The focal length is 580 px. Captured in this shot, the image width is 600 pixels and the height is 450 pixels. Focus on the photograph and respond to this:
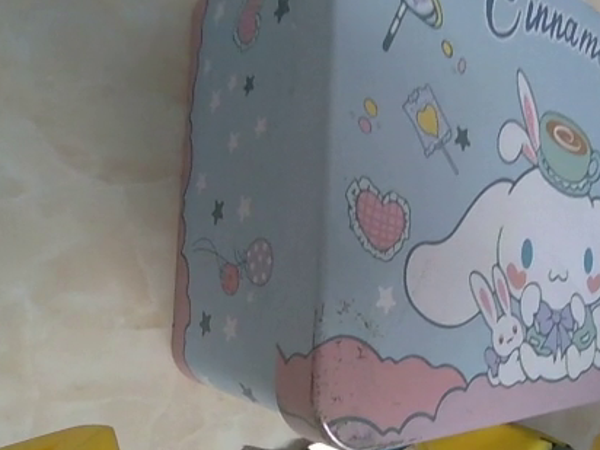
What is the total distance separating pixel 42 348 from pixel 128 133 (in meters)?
0.063

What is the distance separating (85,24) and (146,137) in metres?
0.034

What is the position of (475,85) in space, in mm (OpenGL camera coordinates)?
(47, 37, -150)

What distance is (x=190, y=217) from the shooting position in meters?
0.173

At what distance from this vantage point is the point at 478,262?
147mm

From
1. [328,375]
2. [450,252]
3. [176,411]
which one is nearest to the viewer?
[328,375]

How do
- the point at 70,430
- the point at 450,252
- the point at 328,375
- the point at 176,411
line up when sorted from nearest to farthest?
the point at 70,430, the point at 328,375, the point at 450,252, the point at 176,411

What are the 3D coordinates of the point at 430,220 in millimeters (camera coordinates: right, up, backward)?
(32, 1, -138)

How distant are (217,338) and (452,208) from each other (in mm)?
69

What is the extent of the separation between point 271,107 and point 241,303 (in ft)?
0.161

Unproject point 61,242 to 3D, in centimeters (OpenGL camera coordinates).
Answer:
(-6.3, -0.5, -15.8)

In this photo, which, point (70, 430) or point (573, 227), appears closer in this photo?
point (70, 430)

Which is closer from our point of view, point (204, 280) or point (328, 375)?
point (328, 375)

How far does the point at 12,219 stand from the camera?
0.496 feet

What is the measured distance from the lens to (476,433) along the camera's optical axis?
0.598 ft

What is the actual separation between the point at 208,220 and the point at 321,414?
2.69 inches

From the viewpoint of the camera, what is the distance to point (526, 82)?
163mm

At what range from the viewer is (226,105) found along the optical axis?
0.537 feet

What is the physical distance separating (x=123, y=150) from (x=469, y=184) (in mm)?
97

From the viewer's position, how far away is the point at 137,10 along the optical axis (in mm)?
173

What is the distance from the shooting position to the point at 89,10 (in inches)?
6.50

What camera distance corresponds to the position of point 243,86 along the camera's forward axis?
0.513 ft

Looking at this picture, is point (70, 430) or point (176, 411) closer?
point (70, 430)
